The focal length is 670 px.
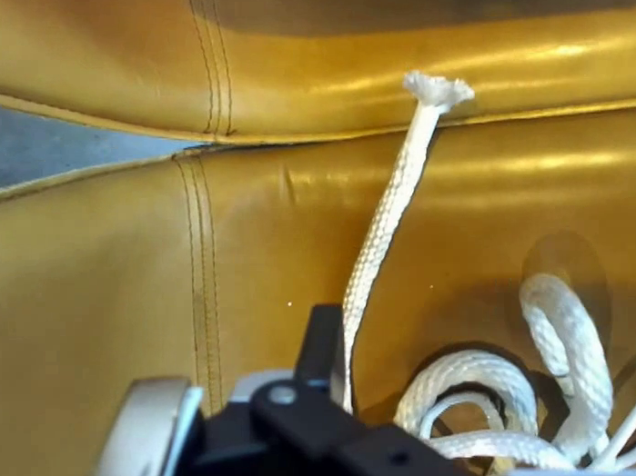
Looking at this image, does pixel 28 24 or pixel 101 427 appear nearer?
pixel 28 24

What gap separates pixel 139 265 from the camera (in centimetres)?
35.5

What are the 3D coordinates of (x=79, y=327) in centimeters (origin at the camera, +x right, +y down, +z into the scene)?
(-10.8, 4.2, 32.5)

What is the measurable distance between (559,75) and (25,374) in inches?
11.46

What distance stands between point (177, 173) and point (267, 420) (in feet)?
0.914

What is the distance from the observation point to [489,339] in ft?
1.232

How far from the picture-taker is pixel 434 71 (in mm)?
360

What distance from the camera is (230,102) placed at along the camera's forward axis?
36.1cm

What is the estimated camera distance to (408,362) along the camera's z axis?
0.390 meters

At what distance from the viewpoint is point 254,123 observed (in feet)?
1.210

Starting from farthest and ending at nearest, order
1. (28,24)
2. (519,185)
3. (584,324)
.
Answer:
(519,185) > (584,324) > (28,24)

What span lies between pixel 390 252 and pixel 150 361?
144 millimetres

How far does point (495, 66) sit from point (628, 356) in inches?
6.98

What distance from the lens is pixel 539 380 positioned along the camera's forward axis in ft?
1.216

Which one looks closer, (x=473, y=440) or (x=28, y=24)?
(x=28, y=24)

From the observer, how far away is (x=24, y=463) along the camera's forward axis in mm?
308

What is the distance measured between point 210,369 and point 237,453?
304 millimetres

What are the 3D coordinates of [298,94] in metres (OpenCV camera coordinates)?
(-0.010, -0.079, 0.372)

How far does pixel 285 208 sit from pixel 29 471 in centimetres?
18.1

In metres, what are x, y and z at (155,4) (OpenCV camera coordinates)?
(-0.077, -0.113, 0.340)

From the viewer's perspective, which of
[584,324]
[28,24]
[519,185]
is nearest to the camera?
[28,24]

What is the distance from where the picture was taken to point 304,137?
38.2 centimetres
